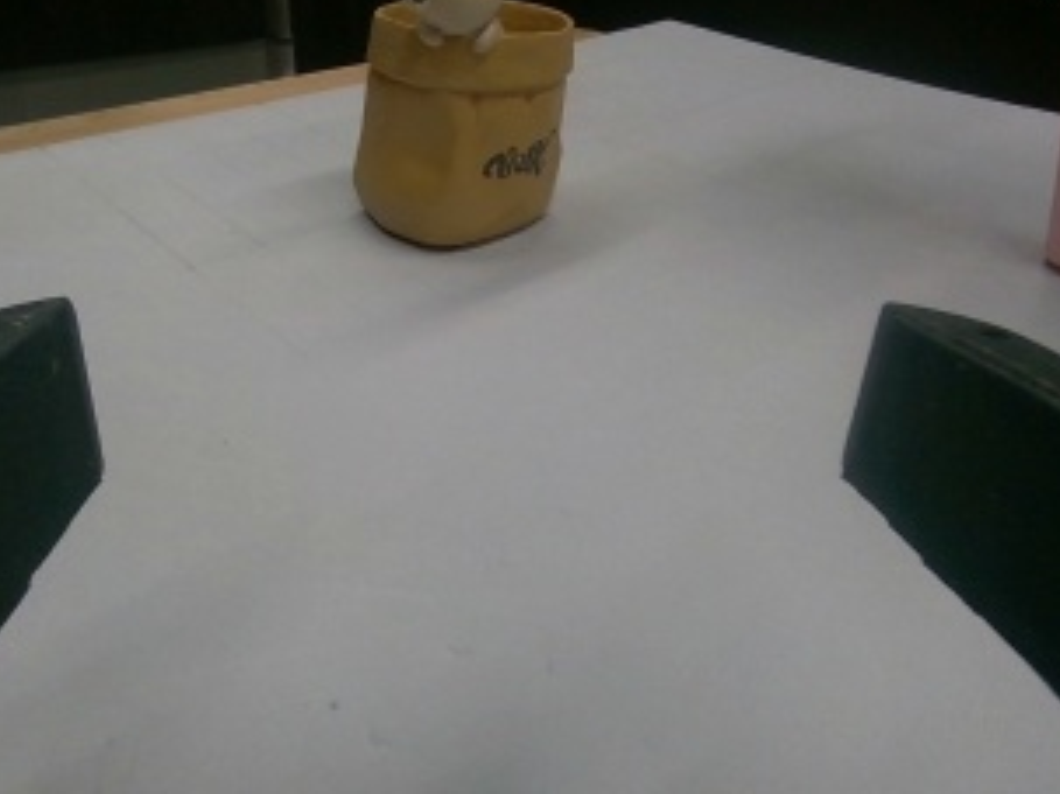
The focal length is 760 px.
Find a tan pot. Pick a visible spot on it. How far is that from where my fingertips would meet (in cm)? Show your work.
Where the fingertips would meet: at (467, 342), depth ≈ 10.8 cm
Tan pot: at (463, 113), depth ≈ 26.9 cm
Forward = object depth - fingertip depth = 26.9 - 10.8 = 16.1 cm
Right of the fingertips ≈ 0.6 cm
Down from the fingertips ≈ -8.8 cm
Straight-line distance = sqrt(forward^2 + right^2 + down^2) = sqrt(16.1^2 + 0.6^2 + (-8.8)^2) = 18.4 cm
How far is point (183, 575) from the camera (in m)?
0.169
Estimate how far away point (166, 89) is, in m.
1.737
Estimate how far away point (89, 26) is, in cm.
157.7
